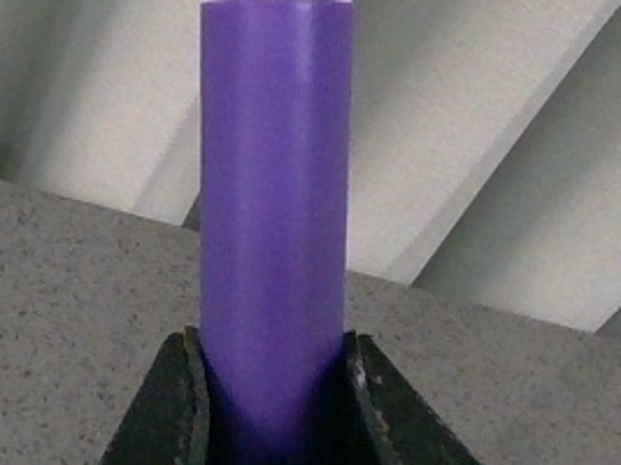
[request] What's nearer the camera in this picture, the point at (308, 10) or the point at (489, 428)?
[reply] the point at (308, 10)
[request] What is the depth value of the point at (575, 428)?
[reply] 18.8in
[request] Is the camera more than 11in away from the point at (380, 273)? Write 1 for yes and 0 for no.
[reply] 1
[request] Check whether the point at (270, 277) lies at a greater depth than the point at (131, 96). Write 1 for yes and 0 for no.
[reply] 0
[request] How far is the point at (261, 173) from where the picture was taken?
[reply] 3.5in
